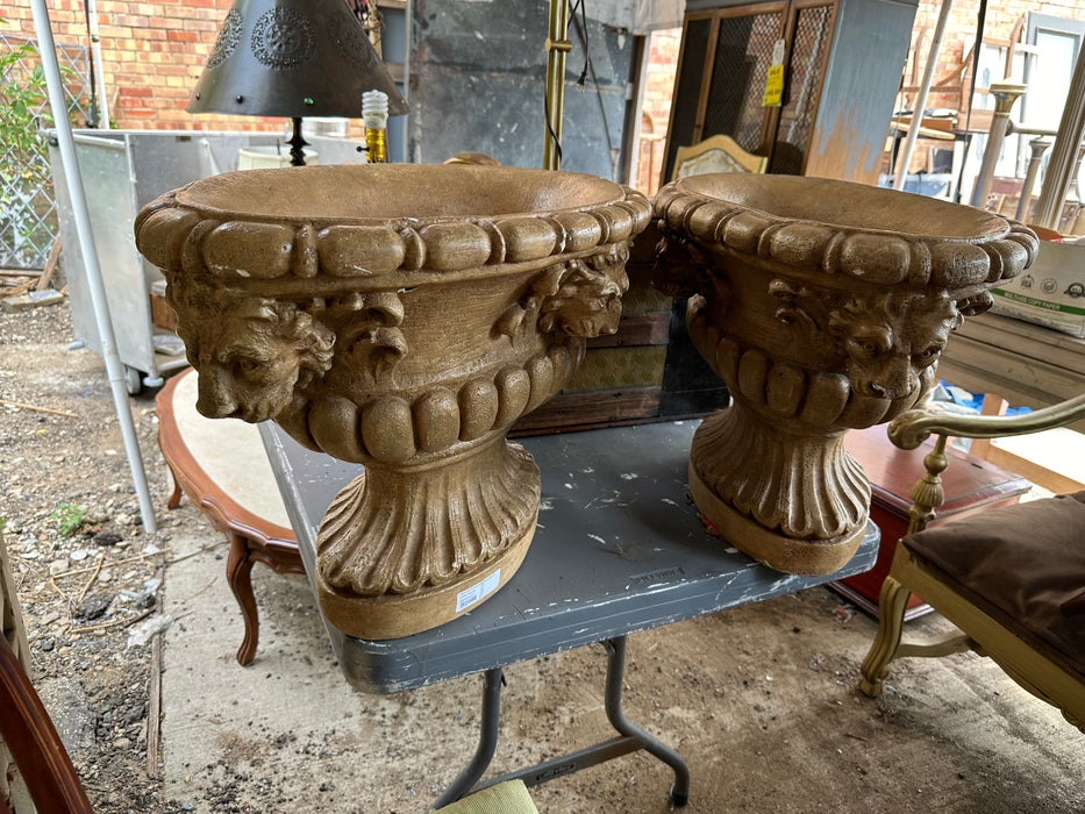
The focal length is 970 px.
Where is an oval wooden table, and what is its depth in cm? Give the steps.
Pixel: (227, 491)
Opposite edges: (178, 375), (255, 654)
Size in the image = sqrt((255 - 178)**2 + (654 - 375)**2) = 289 px
Actual size ~ 50.7 cm
Depth = focal length * actual size / size in the image = 970 * 50.7 / 289 = 170.2 cm
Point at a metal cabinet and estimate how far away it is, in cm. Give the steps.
Pixel: (113, 223)
Opposite edges: (85, 342), (190, 133)
Size in the image = sqrt((190 - 85)**2 + (342 - 133)**2) = 234 px
Actual size ~ 63.2 cm
Depth = focal length * actual size / size in the image = 970 * 63.2 / 234 = 262.0 cm
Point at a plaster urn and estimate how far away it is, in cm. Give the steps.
Pixel: (397, 349)
Opposite edges: (334, 168), (484, 597)
Size in the image = sqrt((484 - 334)**2 + (597 - 168)**2) = 454 px
Actual size ~ 39.2 cm
Depth = focal length * actual size / size in the image = 970 * 39.2 / 454 = 83.8 cm
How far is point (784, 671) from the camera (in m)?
1.750
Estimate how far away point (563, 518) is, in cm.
109.3
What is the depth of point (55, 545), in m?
1.988
